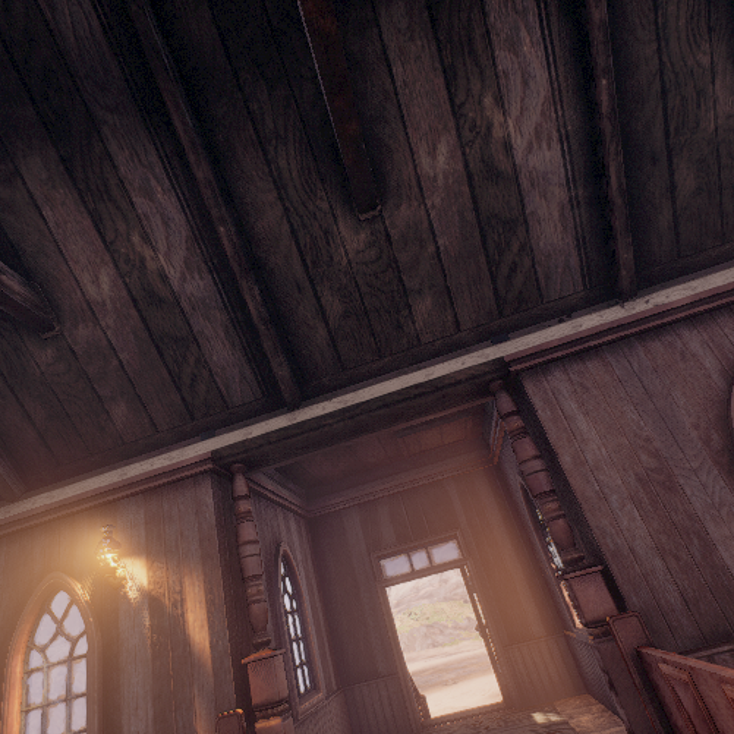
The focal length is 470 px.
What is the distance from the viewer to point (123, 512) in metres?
5.55

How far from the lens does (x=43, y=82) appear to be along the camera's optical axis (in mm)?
4685

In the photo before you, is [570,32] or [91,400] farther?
[91,400]

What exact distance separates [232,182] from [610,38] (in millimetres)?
3998

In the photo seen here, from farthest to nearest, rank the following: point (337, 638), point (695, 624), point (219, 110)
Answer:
point (337, 638) > point (219, 110) > point (695, 624)

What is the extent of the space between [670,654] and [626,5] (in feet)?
18.3

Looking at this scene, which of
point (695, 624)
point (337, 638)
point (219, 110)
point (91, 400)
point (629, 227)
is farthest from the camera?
point (337, 638)

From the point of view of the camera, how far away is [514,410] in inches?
209

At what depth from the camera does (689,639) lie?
4.07 metres

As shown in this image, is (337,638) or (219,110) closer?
(219,110)

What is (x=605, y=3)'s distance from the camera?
4.63 metres

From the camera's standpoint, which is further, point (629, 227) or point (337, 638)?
point (337, 638)

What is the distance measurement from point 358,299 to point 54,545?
4.84 metres

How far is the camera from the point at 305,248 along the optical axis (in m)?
5.31

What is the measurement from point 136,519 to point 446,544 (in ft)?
135

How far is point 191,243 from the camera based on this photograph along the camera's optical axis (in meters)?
5.22

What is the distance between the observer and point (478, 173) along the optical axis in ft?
17.1

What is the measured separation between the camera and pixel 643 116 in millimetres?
5143

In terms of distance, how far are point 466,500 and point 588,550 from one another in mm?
3922

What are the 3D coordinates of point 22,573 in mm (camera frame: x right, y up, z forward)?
(-4278, -2570, 5427)

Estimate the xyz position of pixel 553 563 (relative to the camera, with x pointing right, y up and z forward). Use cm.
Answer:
(264, -282, 672)

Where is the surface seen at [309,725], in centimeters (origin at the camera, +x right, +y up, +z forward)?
(-75, -471, 584)

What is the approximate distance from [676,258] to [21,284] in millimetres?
7345
